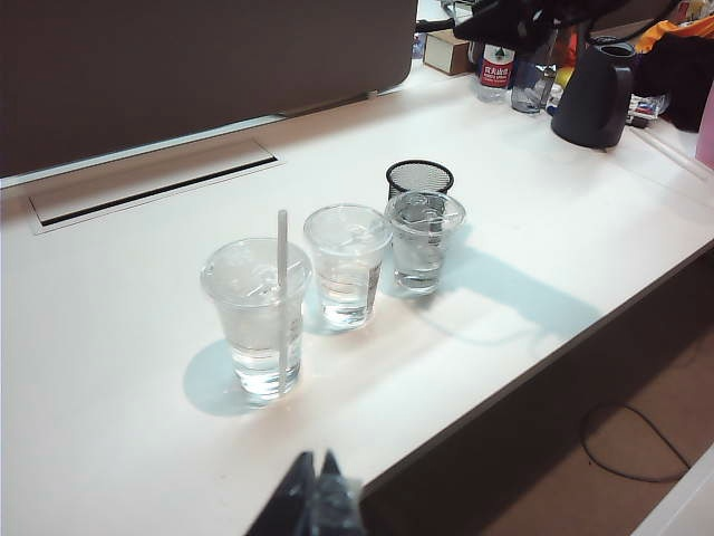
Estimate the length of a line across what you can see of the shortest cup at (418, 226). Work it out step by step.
True span ~ 12.3 cm
Endpoints: (397, 282), (433, 191)
Span in pixels = sqrt((433 - 397)**2 + (282 - 191)**2) = 98 px
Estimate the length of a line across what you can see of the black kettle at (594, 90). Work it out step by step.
True span ~ 11.7 cm
Endpoints: (568, 83), (630, 102)
Span in pixels = sqrt((630 - 568)**2 + (102 - 83)**2) = 65 px
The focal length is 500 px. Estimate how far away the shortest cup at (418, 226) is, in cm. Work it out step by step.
Depth = focal length * true span / span in pixels = 500 * 12.3 / 98 = 62.8 cm
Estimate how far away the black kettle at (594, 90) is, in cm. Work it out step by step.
Depth = focal length * true span / span in pixels = 500 * 11.7 / 65 = 90.0 cm
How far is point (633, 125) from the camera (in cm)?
108.0
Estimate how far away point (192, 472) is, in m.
0.454
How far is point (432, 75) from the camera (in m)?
1.267
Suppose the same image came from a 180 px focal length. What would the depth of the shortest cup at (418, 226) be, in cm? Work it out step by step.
Depth = focal length * true span / span in pixels = 180 * 12.3 / 98 = 22.6 cm
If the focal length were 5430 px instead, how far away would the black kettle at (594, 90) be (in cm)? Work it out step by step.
Depth = focal length * true span / span in pixels = 5430 * 11.7 / 65 = 977.4 cm
